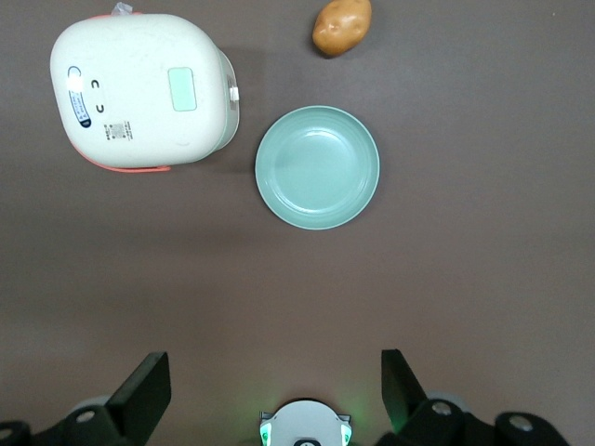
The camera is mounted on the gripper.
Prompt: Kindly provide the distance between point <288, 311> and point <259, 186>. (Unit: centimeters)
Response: 24.3

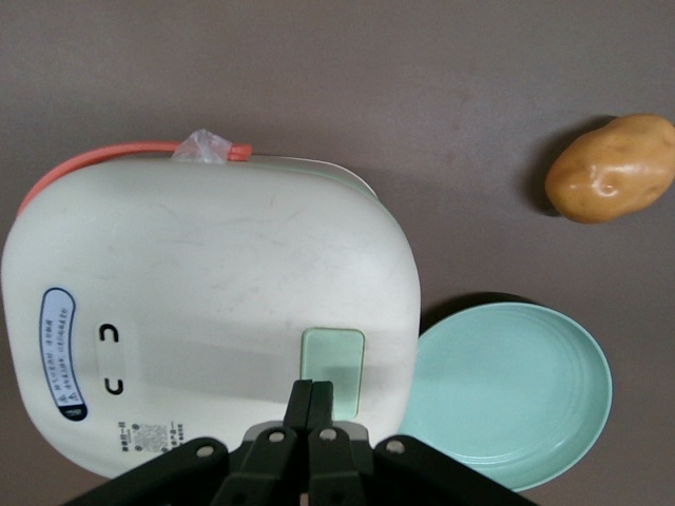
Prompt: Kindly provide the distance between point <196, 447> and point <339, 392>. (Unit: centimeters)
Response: 7.9

